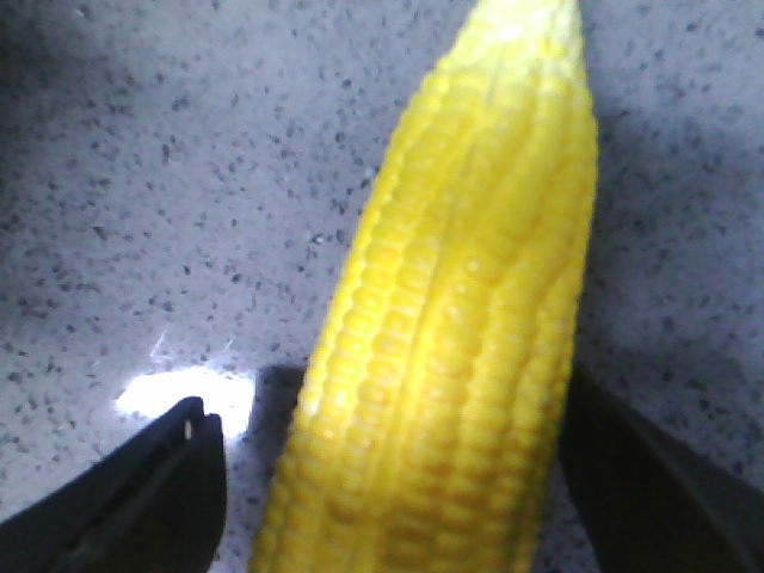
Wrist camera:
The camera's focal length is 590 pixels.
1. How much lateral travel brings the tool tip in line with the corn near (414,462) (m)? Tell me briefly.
0.003m right to line up with the corn.
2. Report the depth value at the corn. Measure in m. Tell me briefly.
0.093m or so.
